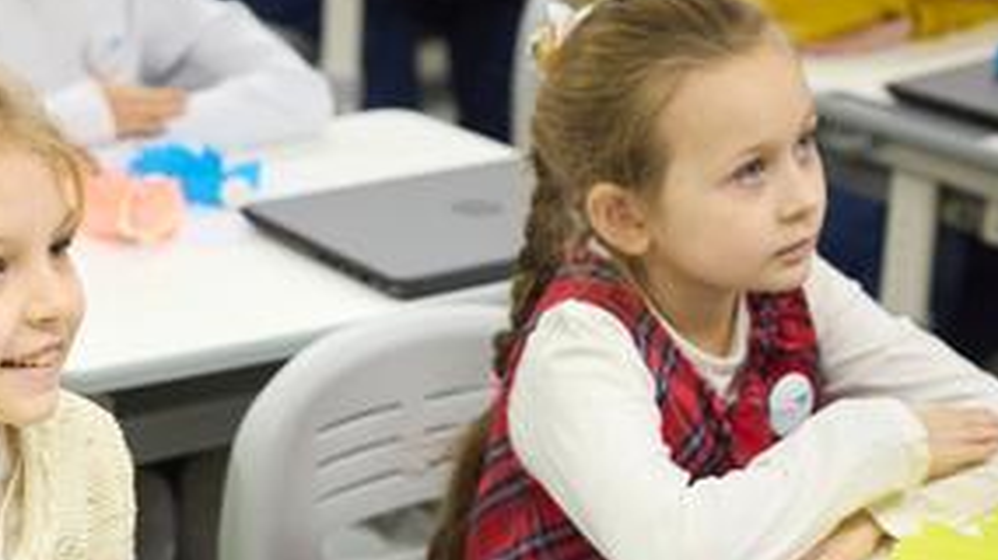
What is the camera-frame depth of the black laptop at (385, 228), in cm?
280.3
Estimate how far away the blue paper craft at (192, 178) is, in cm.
297.9
